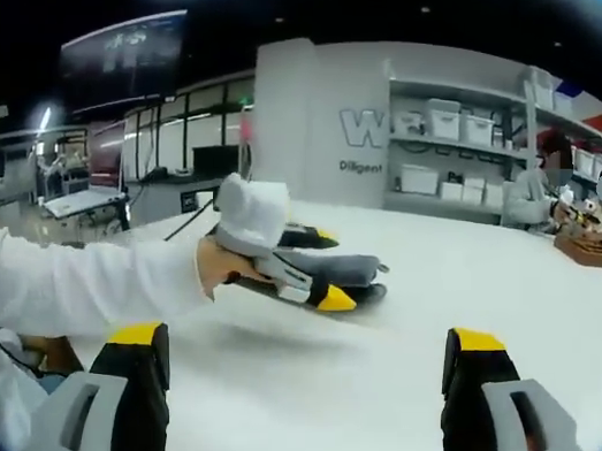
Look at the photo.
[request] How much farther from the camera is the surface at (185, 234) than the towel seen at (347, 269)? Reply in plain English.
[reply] It's 0.4 m deeper.
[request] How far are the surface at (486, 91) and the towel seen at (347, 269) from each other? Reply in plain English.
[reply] Approximately 2.4 m.
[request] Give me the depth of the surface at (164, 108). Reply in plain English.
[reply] The depth is 4.1 m.
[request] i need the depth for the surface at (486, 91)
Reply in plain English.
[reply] Approximately 1.5 m.
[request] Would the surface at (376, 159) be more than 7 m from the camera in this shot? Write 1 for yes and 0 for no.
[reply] 0
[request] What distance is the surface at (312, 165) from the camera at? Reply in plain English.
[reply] Approximately 2.9 m.
